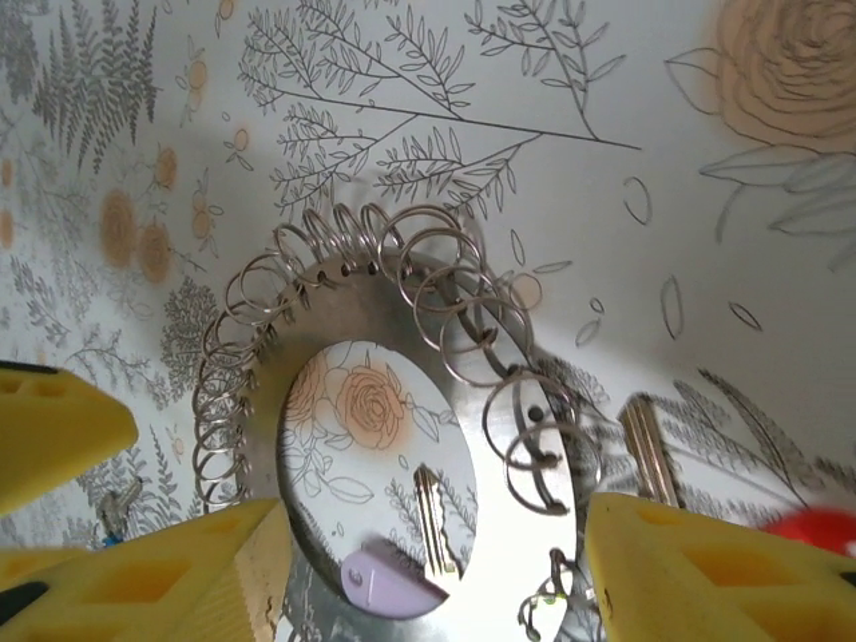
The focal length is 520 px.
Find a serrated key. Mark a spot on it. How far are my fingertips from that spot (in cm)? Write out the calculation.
Where the fingertips would meet: at (438, 519), depth ≈ 9.3 cm
Serrated key: at (442, 567), depth ≈ 15.3 cm
Forward = object depth - fingertip depth = 15.3 - 9.3 = 6.0 cm
Right of the fingertips ≈ 0.2 cm
Down from the fingertips ≈ 3.7 cm
Distance = sqrt(forward^2 + right^2 + down^2) = sqrt(6.0^2 + 0.2^2 + 3.7^2) = 7.1 cm
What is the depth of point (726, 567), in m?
0.072
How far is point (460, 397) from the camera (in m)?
0.145
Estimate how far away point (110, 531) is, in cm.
28.8
